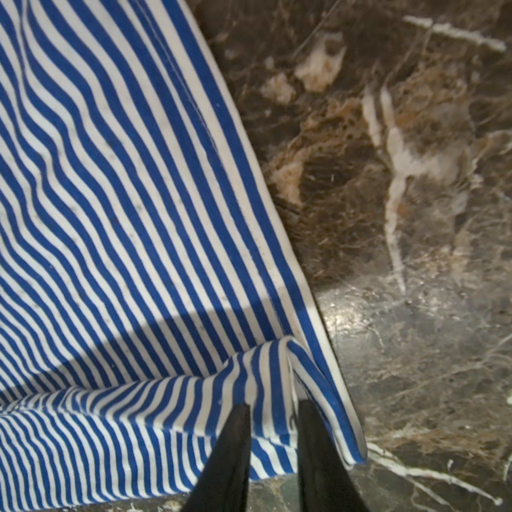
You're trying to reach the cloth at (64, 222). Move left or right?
Left

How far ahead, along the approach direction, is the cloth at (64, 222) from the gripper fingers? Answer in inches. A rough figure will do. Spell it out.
Two inches

